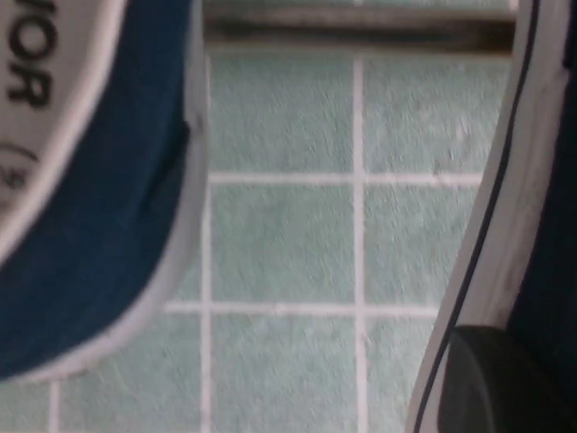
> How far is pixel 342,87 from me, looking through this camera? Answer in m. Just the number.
0.228
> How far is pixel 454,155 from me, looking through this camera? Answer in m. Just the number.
0.228
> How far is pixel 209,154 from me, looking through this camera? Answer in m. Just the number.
0.225
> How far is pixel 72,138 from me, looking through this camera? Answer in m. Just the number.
0.084
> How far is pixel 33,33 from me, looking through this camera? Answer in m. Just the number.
0.130
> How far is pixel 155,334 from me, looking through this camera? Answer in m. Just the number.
0.222
